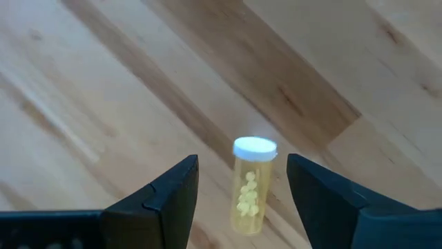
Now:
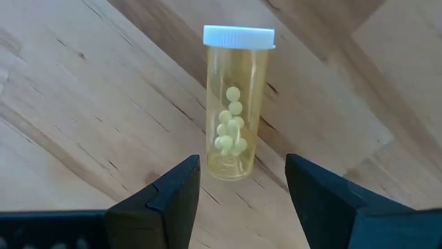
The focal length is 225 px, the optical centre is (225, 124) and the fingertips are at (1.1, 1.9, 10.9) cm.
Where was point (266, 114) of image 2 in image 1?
[273, 190]
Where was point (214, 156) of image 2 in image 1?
[236, 216]
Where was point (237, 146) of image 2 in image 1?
[252, 210]
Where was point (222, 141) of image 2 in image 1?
[241, 206]
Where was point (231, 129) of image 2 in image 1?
[248, 198]
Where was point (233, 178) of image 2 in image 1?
[251, 234]
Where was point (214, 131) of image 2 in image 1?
[239, 201]
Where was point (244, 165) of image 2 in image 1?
[257, 223]
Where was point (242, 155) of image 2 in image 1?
[256, 217]
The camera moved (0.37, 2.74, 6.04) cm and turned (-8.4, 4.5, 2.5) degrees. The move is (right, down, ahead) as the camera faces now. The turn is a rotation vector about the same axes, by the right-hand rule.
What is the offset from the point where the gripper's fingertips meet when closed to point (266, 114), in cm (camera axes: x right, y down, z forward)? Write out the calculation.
In image 1: (273, 190)
Lens distortion: small
With the camera's turn undone = (273, 190) rotated by (8.4, -4.5, -2.5) degrees = (256, 153)
Disparity in y = 153 - 114 = 39 px
Pixels from centre = 153 - 124 = 29 px
Depth = (focal length * move down - pixels from centre * move ahead) / disparity = (225 * 2.74 - 29 * 6.04) / 39 = (616.5 - 175.16) / 39 = 441.34 / 39 = 11.3 cm
Right of the camera = (x - centre x) * depth / focal length = (266 - 225) * 11.3 / 225 = 2.1 cm
Down from the camera = (y - centre y) * depth / focal length = (114 - 124) * 11.3 / 225 = -0.5 cm
Offset = (right, down, depth) - fingertips = (2.1, -0.5, 11.3) - (1.1, 1.9, 10.9) = (1.0, -2.4, 0.4) cm
If I closed now, would that point be between the fingertips? no
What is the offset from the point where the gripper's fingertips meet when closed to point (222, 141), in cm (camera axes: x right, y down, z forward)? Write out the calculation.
In image 1: (241, 206)
Lens distortion: small
With the camera's turn undone = (241, 206) rotated by (8.4, -4.5, -2.5) degrees = (226, 170)
Disparity in y = 170 - 141 = 29 px
Pixels from centre = 170 - 124 = 46 px
Depth = (focal length * move down - pixels from centre * move ahead) / disparity = (225 * 2.74 - 46 * 6.04) / 29 = (616.5 - 277.84) / 29 = 338.66 / 29 = 11.7 cm
Right of the camera = (x - centre x) * depth / focal length = (222 - 225) * 11.7 / 225 = -0.2 cm
Down from the camera = (y - centre y) * depth / focal length = (141 - 124) * 11.7 / 225 = 0.9 cm
Offset = (right, down, depth) - fingertips = (-0.2, 0.9, 11.7) - (1.1, 1.9, 10.9) = (-1.3, -1.0, 0.8) cm
If I closed now, would that point be between the fingertips? maybe
